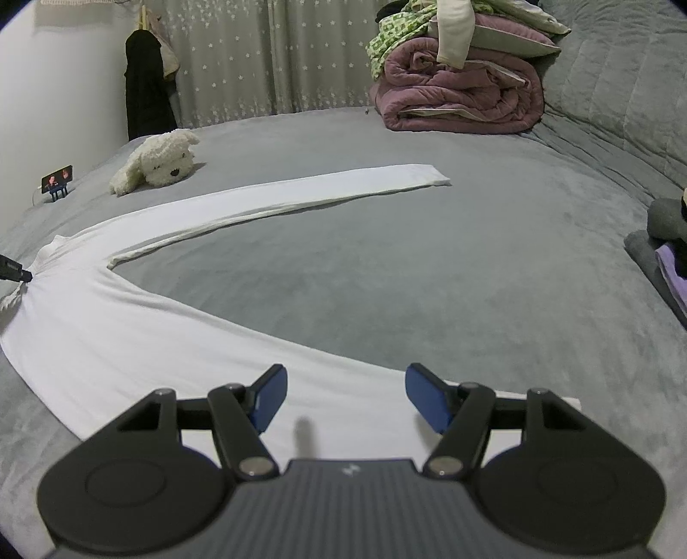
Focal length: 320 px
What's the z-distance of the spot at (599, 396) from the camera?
roughly 0.163 metres

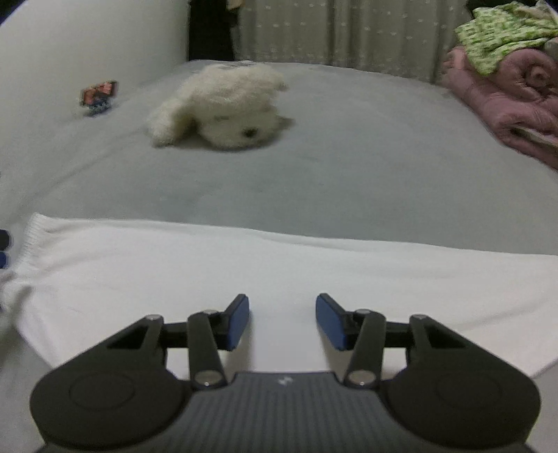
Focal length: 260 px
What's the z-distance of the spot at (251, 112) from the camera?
roughly 0.326 metres

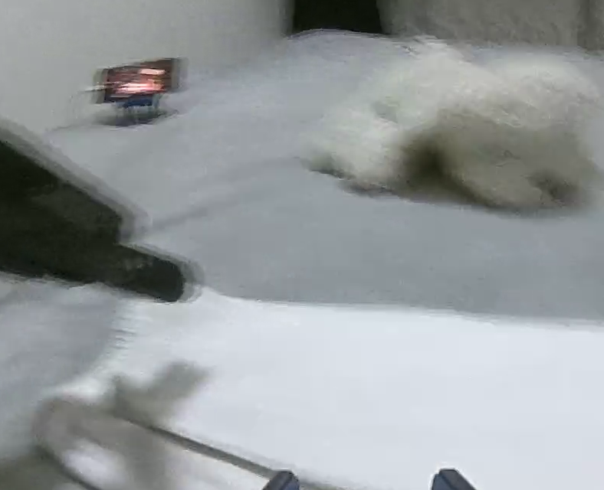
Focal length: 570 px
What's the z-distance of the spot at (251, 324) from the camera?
roughly 0.319 metres

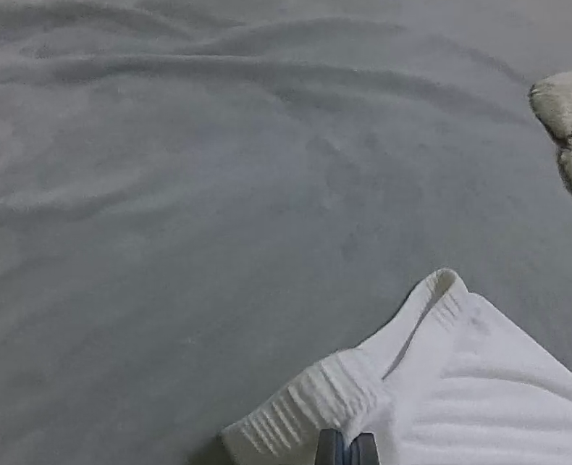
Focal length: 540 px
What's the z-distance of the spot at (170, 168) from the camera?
roughly 0.271 metres

